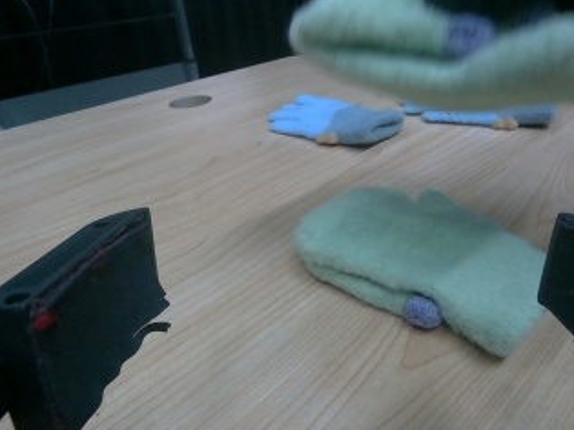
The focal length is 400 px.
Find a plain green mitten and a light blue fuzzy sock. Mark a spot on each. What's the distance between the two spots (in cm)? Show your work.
Plain green mitten: at (398, 248), depth ~ 18.0 cm
Light blue fuzzy sock: at (321, 119), depth ~ 35.5 cm
Gap across the image ~ 10.4 cm
Depth gap = 35.5 - 18.0 = 17.5 cm
Straight-line distance = sqrt(gap across the image**2 + depth gap**2) = sqrt(10.4**2 + 17.5**2) = 20.4 cm
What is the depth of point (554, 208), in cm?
23.3
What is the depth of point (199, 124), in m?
0.393
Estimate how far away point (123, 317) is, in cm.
7.7
